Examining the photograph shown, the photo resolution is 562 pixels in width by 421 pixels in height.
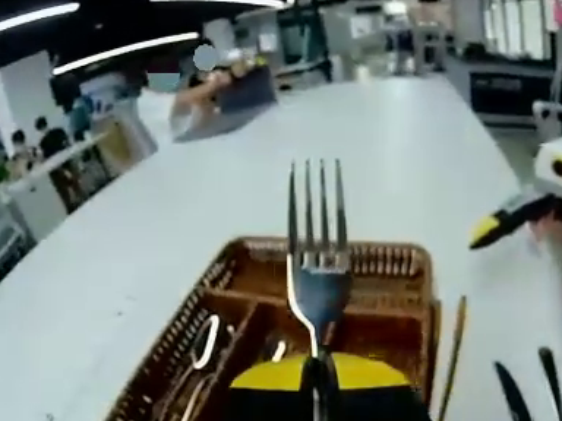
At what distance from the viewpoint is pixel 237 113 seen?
139.1cm

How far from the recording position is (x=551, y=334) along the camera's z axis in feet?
0.687

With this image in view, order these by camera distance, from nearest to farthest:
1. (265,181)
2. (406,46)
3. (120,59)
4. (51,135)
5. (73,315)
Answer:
(73,315) < (265,181) < (51,135) < (120,59) < (406,46)

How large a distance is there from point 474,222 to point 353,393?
16.30 inches

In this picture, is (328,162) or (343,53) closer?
(328,162)

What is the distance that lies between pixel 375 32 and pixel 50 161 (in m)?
4.863

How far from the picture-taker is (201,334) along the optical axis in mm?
306

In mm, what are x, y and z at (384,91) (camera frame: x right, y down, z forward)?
(445, -532, 1245)

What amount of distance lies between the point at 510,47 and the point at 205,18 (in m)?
4.906

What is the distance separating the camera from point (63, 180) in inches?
100.75

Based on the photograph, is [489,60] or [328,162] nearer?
[328,162]

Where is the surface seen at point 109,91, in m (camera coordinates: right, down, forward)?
(-2.343, -1.619, 3.506)

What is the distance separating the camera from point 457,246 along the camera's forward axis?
14.31 inches

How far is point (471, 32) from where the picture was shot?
12.363ft

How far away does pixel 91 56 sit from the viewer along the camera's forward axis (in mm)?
3169

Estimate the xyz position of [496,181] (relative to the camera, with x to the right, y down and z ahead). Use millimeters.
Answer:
(392, -58, 467)

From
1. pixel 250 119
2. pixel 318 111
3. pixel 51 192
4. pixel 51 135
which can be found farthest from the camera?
pixel 51 135

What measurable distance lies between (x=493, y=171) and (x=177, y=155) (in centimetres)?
93.4

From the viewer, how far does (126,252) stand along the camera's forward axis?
544mm

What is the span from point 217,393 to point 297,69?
5.641 ft

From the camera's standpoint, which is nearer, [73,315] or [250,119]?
[73,315]

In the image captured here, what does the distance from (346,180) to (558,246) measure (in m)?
0.397

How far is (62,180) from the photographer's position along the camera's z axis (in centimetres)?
252.9
